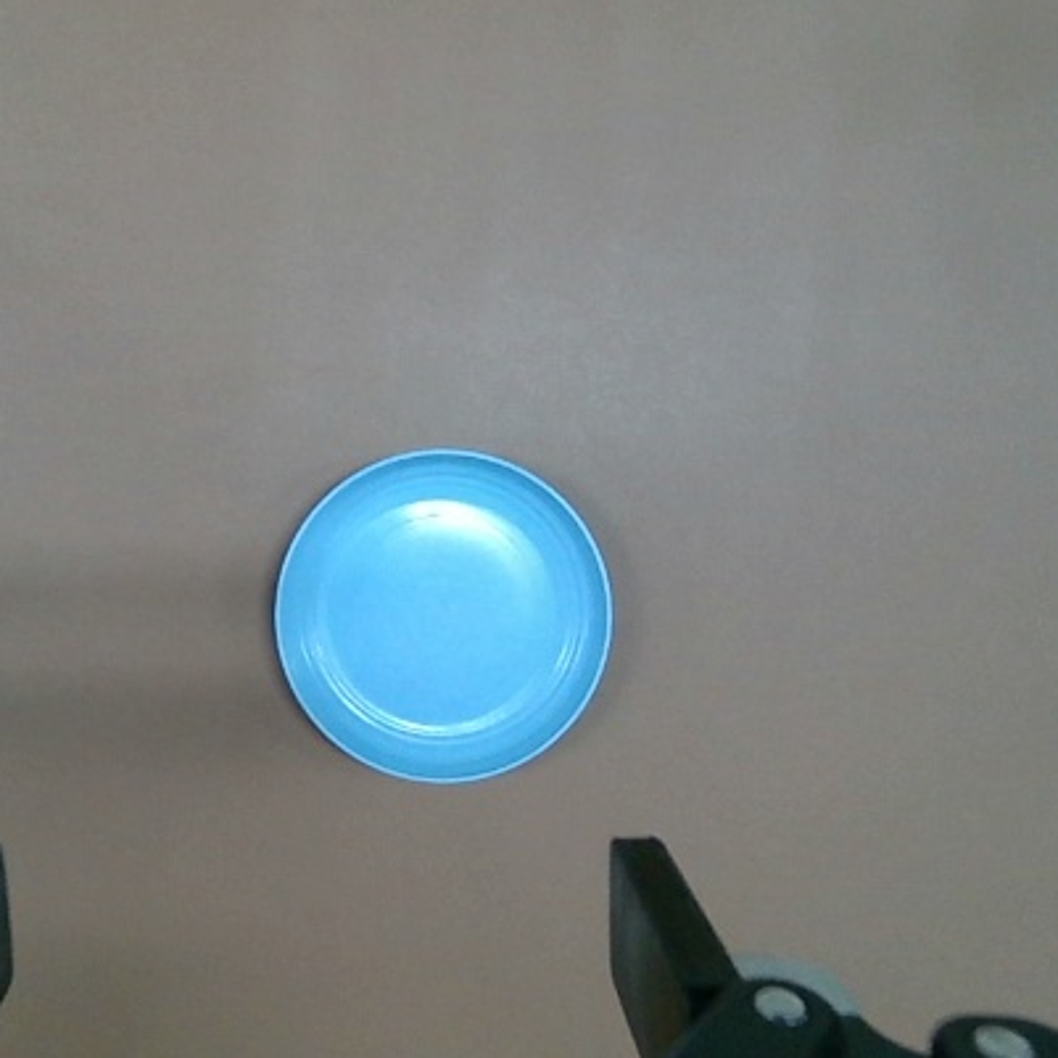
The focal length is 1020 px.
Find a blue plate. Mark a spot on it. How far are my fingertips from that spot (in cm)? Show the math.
Where the fingertips would meet: at (312, 853), depth ≈ 16.4 cm
Blue plate: at (441, 597), depth ≈ 61.7 cm
Forward = object depth - fingertip depth = 61.7 - 16.4 = 45.3 cm
Right of the fingertips ≈ 4.8 cm
Down from the fingertips ≈ 1.0 cm
Total distance = √(forward² + right² + down²) = √(45.3² + 4.8² + 1.0²) = 45.6 cm
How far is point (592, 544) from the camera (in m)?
0.597
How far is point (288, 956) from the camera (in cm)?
63.2
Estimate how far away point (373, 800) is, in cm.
62.8
